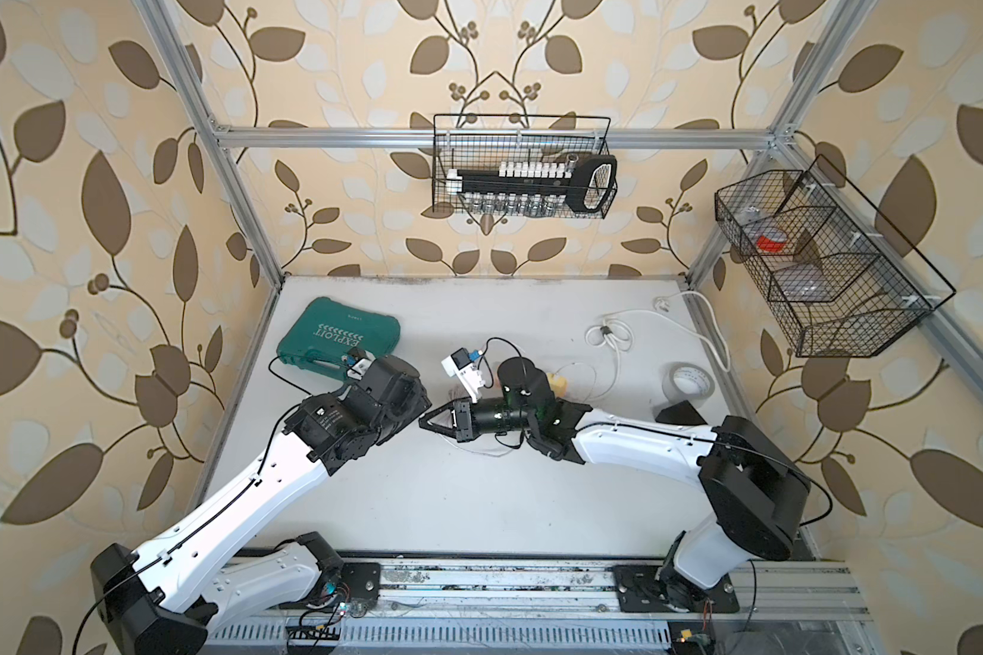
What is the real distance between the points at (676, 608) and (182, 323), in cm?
102.8
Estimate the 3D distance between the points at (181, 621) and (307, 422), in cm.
20.7
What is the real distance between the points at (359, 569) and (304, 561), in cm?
17.0
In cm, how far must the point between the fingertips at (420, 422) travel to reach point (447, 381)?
8.9
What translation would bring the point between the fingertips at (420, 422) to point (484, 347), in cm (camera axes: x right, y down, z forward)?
10.7, -12.8, -3.7
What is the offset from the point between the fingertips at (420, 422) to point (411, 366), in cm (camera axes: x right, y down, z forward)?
0.1, -11.0, -15.1
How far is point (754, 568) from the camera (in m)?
0.718
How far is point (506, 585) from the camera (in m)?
0.764
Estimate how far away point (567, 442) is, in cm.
60.8
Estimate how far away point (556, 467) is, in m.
0.866
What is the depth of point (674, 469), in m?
0.501
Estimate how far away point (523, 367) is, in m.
0.645
